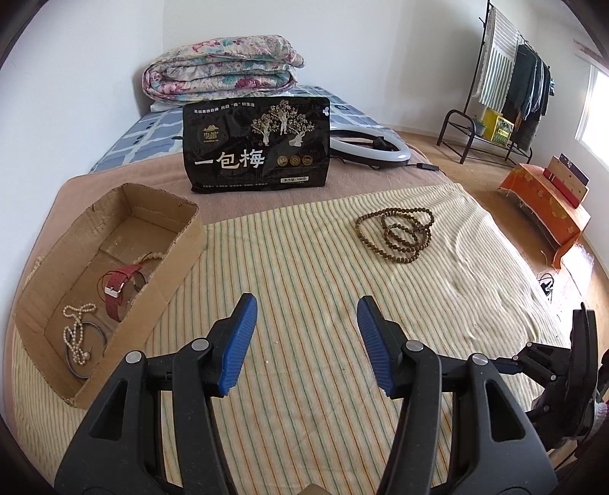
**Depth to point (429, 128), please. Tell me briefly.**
The estimated depth of point (429, 128) from the camera is 182.1cm.

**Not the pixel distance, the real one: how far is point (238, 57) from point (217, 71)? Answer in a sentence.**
A straight line from point (238, 57) to point (217, 71) would be 11.7cm long.

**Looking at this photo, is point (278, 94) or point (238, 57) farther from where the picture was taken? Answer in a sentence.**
As for point (278, 94) and point (238, 57), the farther away is point (278, 94).

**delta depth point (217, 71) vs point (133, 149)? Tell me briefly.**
Depth-wise, point (217, 71) exceeds point (133, 149) by 26.1cm.

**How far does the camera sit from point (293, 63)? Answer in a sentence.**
The distance between the camera and point (293, 63) comes out to 86.4cm.

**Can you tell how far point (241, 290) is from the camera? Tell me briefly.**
The estimated depth of point (241, 290) from the camera is 24.4cm.

